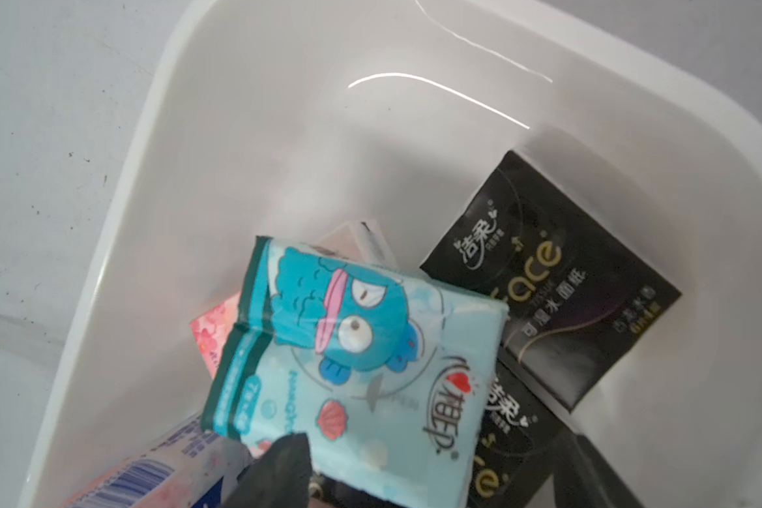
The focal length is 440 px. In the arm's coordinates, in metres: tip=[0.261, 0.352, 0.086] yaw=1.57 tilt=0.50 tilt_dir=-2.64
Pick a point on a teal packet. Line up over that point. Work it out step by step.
Teal packet: pixel (358, 359)
Going straight down, the gripper lands at: (443, 444)
Error right in the picture ≈ -0.021 m
Error up in the picture ≈ 0.016 m
Picture right, in the arm's axes = (cos(yaw), sin(yaw)) = (cos(1.57), sin(1.57)) = (0.001, 1.000)
Picture up, in the arm's axes = (-sin(yaw), cos(yaw)) = (-1.000, 0.001)
Move = error right × picture right + error up × picture up = -0.021 × (0.001, 1.000) + 0.016 × (-1.000, 0.001) = (-0.016, -0.021) m
Target = tip + move = (0.261, 0.352) + (-0.016, -0.021) = (0.245, 0.331) m
Length of the move = √((-0.016)² + (-0.021)²) = 0.026 m
Lined up before moving (within 0.02 m)? 0.026 ≥ 0.02, so no
